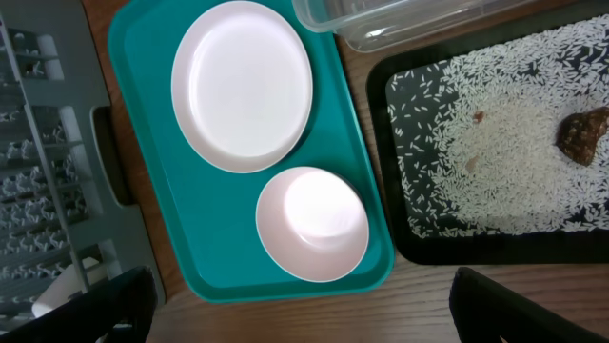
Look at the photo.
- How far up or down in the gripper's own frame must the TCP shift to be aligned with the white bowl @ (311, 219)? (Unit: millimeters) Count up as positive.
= -128
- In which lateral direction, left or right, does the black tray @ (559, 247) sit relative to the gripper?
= right
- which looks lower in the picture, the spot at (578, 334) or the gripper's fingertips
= the spot at (578, 334)
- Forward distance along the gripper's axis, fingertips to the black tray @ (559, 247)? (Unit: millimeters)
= 140
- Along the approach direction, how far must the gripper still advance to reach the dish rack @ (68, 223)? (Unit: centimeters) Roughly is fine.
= 25
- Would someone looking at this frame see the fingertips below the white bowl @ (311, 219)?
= yes
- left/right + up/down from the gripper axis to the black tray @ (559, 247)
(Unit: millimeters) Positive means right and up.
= (218, -97)
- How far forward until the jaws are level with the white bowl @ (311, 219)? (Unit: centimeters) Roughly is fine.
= 23
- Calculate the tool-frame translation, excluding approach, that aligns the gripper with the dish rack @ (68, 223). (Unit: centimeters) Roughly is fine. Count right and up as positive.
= (-30, -15)
